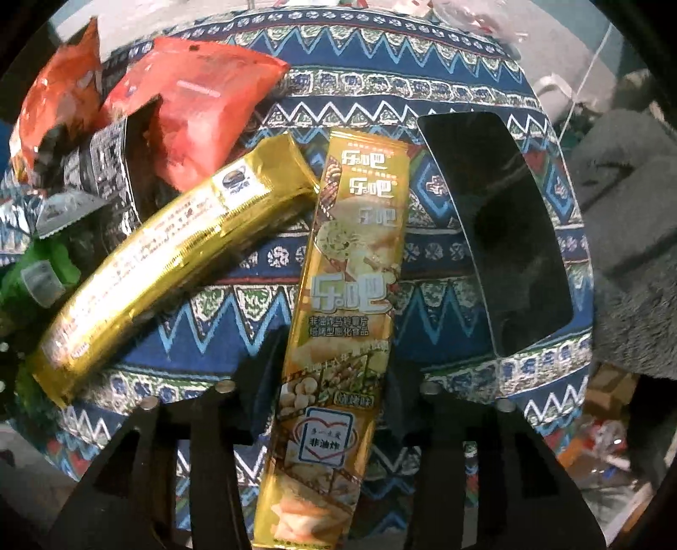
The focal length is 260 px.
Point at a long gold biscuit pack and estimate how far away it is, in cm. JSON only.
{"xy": [252, 195], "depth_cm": 10.3}
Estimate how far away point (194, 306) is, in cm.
12.4
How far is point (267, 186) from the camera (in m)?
0.105
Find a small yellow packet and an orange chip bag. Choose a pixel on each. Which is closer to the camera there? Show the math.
Small yellow packet: pixel (342, 325), depth ~ 9.5 cm
Orange chip bag: pixel (210, 86), depth ~ 11.6 cm
Comparison: 9.5 < 11.6
Closer: small yellow packet
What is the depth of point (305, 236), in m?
0.136
